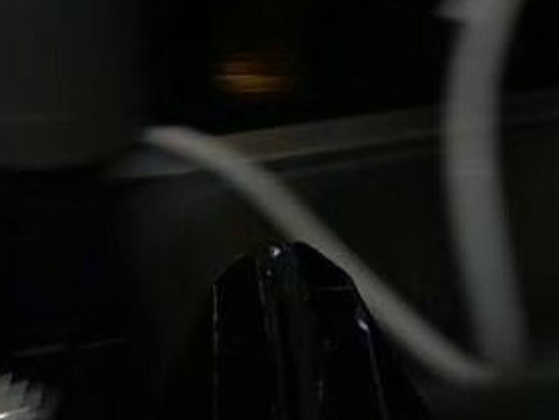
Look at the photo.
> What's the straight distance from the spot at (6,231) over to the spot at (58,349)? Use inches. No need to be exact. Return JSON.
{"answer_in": 4}
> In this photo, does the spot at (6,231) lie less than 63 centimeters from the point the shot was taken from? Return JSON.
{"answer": true}
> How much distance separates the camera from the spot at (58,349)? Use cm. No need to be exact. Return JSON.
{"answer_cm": 30}
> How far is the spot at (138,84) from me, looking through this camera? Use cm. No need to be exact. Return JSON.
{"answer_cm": 41}
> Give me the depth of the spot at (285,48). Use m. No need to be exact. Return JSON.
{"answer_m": 0.49}
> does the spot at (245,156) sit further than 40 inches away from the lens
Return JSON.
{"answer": false}
